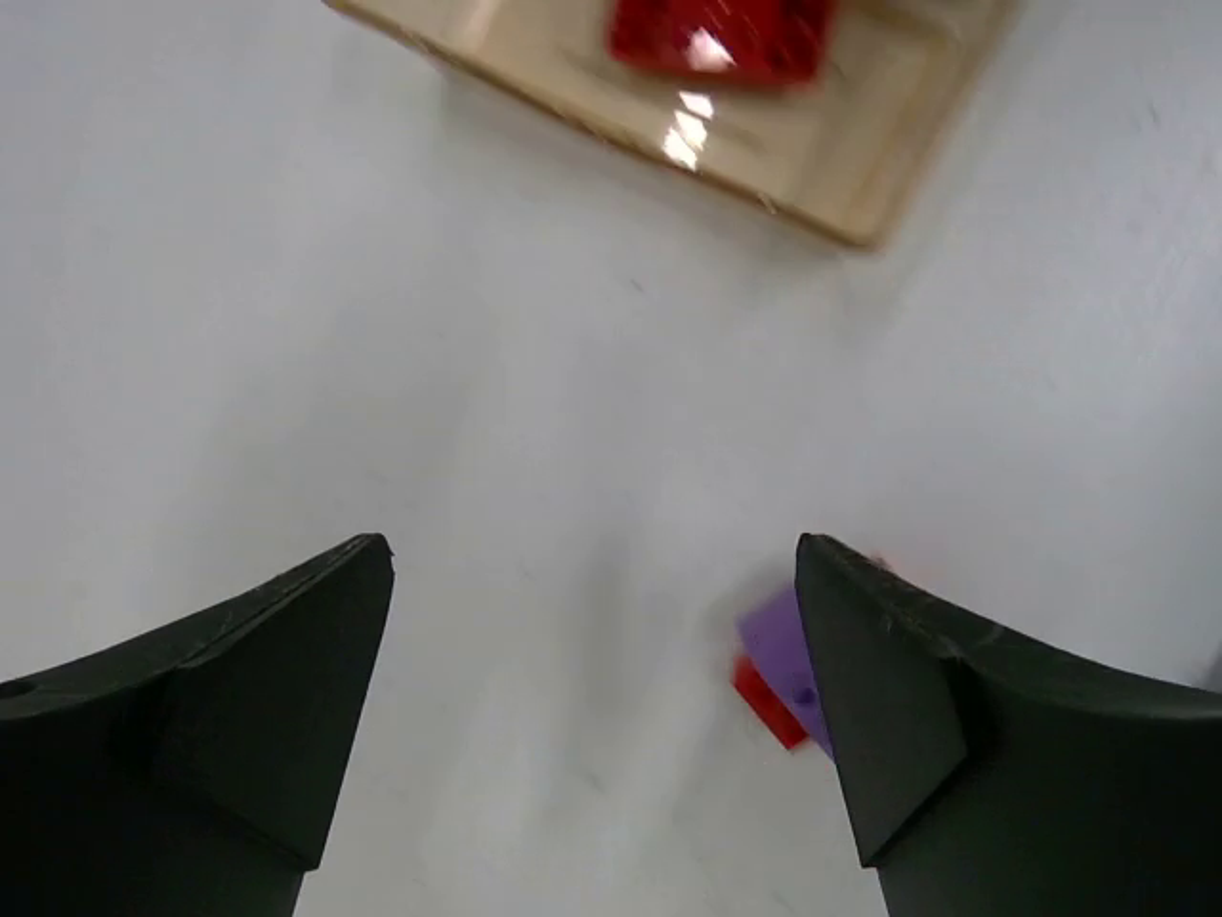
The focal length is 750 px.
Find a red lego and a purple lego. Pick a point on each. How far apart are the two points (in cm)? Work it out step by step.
Red lego: pixel (762, 702), depth ≈ 26.0 cm
Purple lego: pixel (776, 635), depth ≈ 24.4 cm
Difference across the image ≈ 2.7 cm
Depth difference = 26.0 - 24.4 = 1.6 cm
Distance = √(difference across the image² + depth difference²) = √(2.7² + 1.6²) = 3.1 cm
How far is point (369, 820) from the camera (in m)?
0.318
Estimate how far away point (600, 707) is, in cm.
28.3
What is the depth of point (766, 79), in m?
0.228
